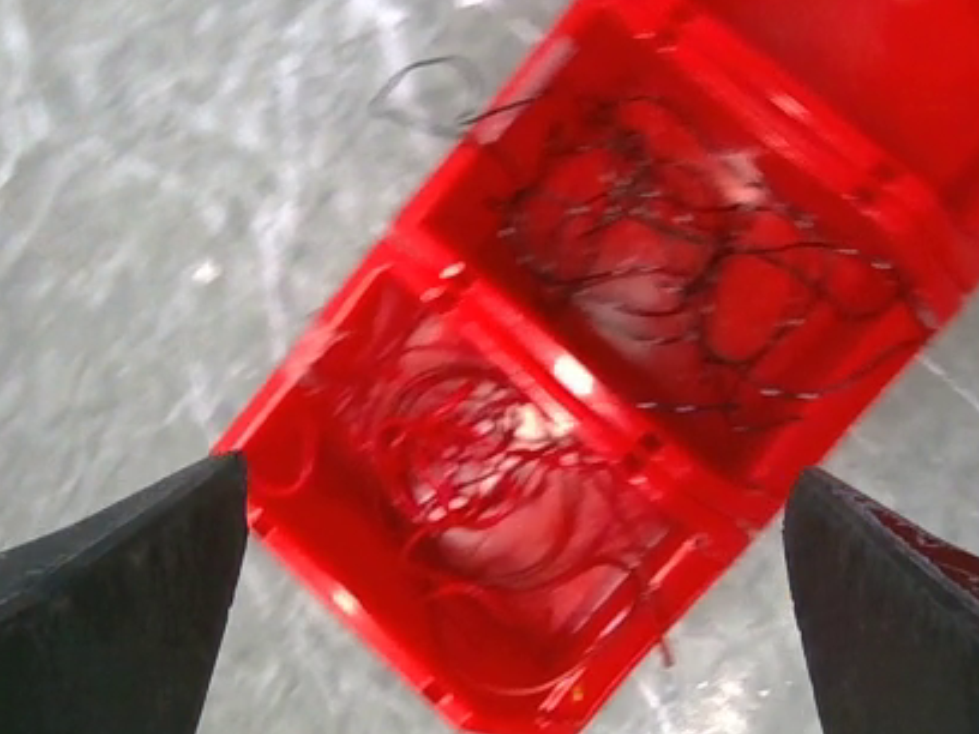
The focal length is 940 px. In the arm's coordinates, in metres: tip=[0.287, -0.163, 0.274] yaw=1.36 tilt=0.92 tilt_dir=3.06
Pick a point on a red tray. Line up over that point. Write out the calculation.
Red tray: at (790, 125)
Spot straight below the gripper: (624, 439)
Gap right in the picture ≈ 0.056 m
Gap up in the picture ≈ 0.108 m
Picture right, in the arm's axes = (cos(yaw), sin(yaw)) = (cos(1.36), sin(1.36)) = (0.209, 0.978)
Picture up, in the arm's axes = (-sin(yaw), cos(yaw)) = (-0.978, 0.209)
Move = gap right · picture right + gap up · picture up = 0.056 · (0.209, 0.978) + 0.108 · (-0.978, 0.209) = (-0.094, 0.077) m
Target = tip + move = (0.287, -0.163) + (-0.094, 0.077) = (0.193, -0.086) m
Distance to move = √((-0.094)² + 0.077²) = 0.122 m
Lined up before moving (within 0.02 m)? 0.122 ≥ 0.02, so no
